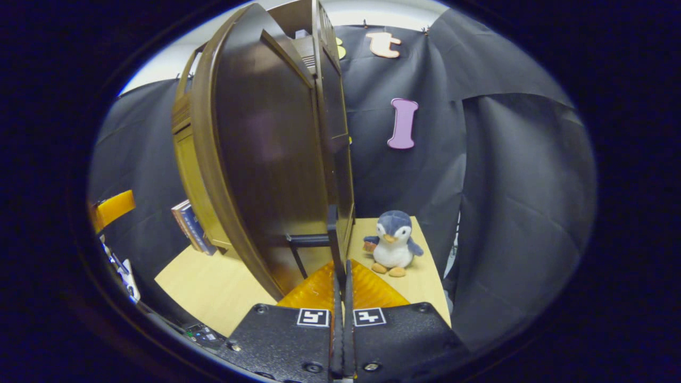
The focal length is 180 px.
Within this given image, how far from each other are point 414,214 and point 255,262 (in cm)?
97.4

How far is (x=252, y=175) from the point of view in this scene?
113 mm

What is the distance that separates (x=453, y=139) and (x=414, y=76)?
449 millimetres

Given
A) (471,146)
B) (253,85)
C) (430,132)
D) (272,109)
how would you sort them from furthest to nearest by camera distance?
1. (430,132)
2. (471,146)
3. (272,109)
4. (253,85)

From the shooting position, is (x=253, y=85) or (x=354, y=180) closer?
(x=253, y=85)

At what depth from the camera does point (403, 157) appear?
828 millimetres

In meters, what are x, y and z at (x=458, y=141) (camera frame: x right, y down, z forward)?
(0.635, -0.335, 0.725)

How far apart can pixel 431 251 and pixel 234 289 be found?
116.0cm

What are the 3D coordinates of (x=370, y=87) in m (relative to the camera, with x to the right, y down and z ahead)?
(0.143, -0.628, 0.695)

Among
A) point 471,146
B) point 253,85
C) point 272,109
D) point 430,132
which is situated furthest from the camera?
point 430,132

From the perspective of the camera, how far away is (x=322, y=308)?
0.238 ft

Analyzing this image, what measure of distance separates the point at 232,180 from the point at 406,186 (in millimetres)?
906

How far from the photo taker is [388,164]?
2.804ft

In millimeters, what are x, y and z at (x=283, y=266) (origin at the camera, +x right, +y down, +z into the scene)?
(-57, 78, 145)

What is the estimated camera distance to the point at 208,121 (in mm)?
63

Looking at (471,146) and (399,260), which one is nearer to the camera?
(399,260)

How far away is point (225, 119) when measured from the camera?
0.07 meters

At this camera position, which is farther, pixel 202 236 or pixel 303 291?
pixel 202 236

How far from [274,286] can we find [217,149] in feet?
0.44

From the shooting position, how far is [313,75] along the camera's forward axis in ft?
0.82

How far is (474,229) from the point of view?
62.6 cm

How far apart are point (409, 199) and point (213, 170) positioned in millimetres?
956

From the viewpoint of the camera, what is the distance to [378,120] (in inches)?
30.15
